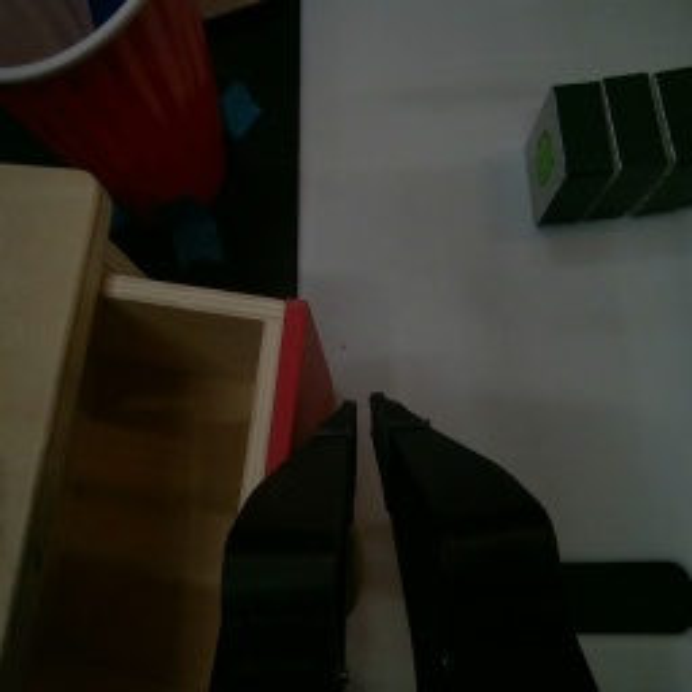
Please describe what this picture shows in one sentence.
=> A black two-fingered gripper is positioned beside an open drawer with a red front, with a red cup and a row of dark blocks nearby on and around a pale surface.
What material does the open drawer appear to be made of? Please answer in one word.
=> Wood
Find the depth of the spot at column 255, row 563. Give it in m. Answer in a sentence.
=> The depth is 0.070 m.
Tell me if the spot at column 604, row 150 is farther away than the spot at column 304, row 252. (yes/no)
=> no
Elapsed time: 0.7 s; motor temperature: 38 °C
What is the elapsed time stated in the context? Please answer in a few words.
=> 0.7 seconds
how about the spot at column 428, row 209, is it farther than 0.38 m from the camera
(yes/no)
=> no
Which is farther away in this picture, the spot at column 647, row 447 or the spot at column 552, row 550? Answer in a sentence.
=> The spot at column 647, row 447 sits farther back.
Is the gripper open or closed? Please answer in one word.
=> Open
